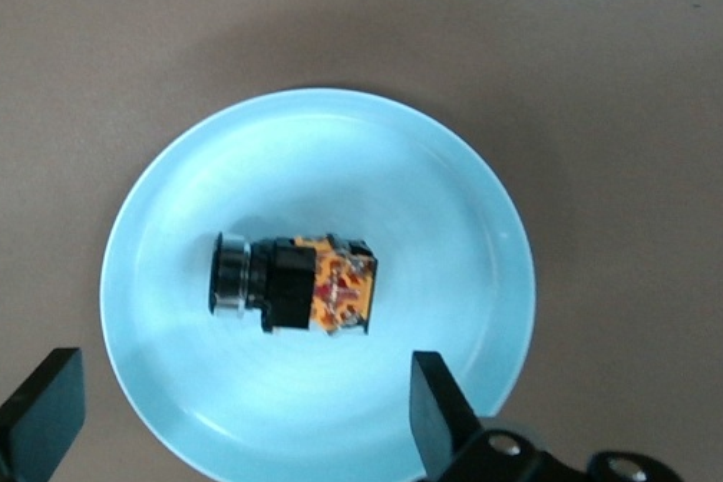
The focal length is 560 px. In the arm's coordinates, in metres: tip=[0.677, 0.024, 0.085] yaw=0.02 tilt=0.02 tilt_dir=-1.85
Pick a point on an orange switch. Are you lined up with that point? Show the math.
Orange switch: at (297, 284)
Where the gripper would land: (257, 307)
Offset right in the image ≈ 0.016 m
Offset up in the image ≈ 0.010 m
Image right, in the arm's axes = (cos(yaw), sin(yaw)) = (cos(0.02), sin(0.02)) = (1.000, 0.020)
Image up, in the arm's axes = (-sin(yaw), cos(yaw)) = (-0.020, 1.000)
Move = offset right × image right + offset up × image up = 0.016 × (1.000, 0.020) + 0.010 × (-0.020, 1.000) = (0.016, 0.010) m
New position = tip + move = (0.677, 0.024) + (0.016, 0.010) = (0.693, 0.034) m
Length of the move = √(0.016² + 0.010²) = 0.019 m
Lined up (within 0.02 m)? 0.019 < 0.02, so yes
